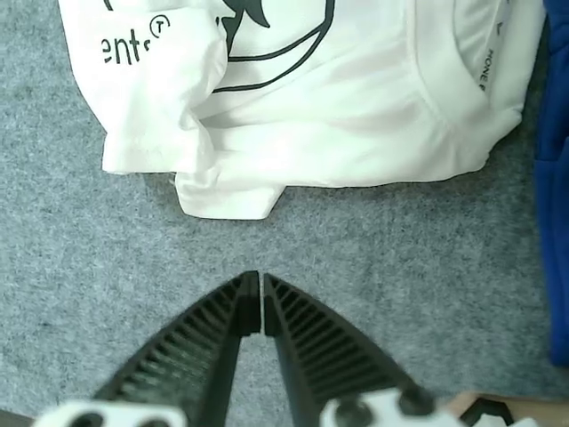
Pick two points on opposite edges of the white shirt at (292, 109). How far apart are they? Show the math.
Actual size ~ 23.3 cm
Edges: (92, 109), (522, 109)
Size in the image = 522 - 92 = 430 px
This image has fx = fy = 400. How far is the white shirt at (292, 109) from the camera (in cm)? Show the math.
Distance from the camera = focal length * actual size / size in the image = 400 * 23.3 / 430 = 21.7 cm
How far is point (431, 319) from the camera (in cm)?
21.5
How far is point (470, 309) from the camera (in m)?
0.209
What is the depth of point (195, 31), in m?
0.190
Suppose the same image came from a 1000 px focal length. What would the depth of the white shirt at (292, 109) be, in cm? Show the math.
Distance from the camera = focal length * actual size / size in the image = 1000 * 23.3 / 430 = 54.2 cm
